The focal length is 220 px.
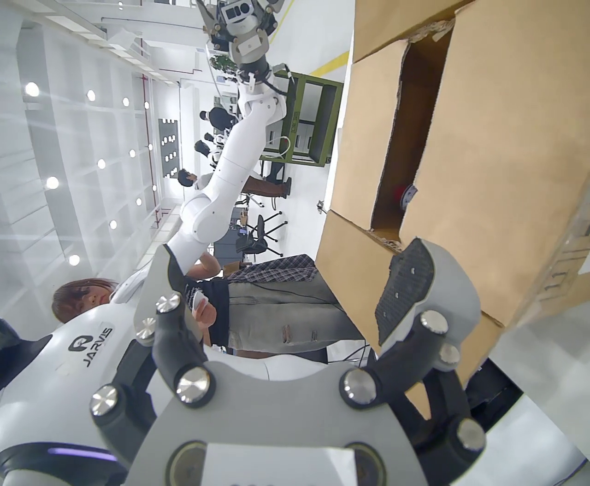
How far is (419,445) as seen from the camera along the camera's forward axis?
6.0 centimetres

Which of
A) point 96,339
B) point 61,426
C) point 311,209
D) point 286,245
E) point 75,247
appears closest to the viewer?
point 61,426

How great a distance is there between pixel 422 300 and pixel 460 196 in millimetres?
149

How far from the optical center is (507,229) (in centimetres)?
14.3

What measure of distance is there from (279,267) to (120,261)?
549.5cm

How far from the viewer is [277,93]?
18.15 inches

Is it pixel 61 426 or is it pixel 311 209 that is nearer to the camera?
pixel 61 426

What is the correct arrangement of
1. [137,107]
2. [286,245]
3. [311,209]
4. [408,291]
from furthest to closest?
[137,107], [286,245], [311,209], [408,291]

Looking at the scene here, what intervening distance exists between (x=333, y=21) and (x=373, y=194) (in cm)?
242.1

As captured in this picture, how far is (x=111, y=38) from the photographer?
158.97 inches

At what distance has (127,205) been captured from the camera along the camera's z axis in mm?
5336

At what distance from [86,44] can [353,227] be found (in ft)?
22.033

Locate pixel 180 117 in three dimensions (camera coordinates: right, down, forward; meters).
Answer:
(-2.764, -3.072, 5.505)

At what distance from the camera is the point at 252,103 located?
1.511ft

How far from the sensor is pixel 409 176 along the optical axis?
0.367 metres

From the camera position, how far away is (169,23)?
412.3 centimetres

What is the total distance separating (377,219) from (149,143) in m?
7.113

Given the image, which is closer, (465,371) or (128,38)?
(465,371)

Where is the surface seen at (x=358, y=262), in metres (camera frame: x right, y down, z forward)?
(0.103, 0.038, 0.318)

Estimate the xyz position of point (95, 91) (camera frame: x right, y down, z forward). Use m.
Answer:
(-4.036, -3.055, 4.253)

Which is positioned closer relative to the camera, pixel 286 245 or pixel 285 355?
pixel 285 355

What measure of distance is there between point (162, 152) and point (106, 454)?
22.465 feet

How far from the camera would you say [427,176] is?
8.01 inches
